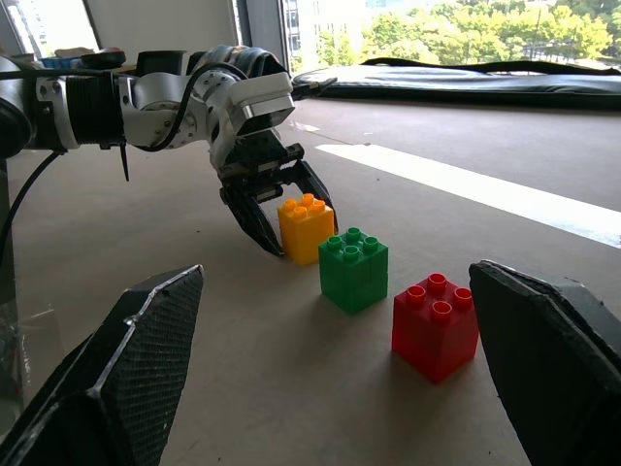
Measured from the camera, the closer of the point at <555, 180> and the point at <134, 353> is the point at <134, 353>.
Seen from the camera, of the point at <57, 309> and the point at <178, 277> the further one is the point at <57, 309>.
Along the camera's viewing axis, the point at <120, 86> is 32.0 cm out.
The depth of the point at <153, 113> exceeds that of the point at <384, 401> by 14.7 cm.
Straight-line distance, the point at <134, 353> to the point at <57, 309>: 24.2 cm.
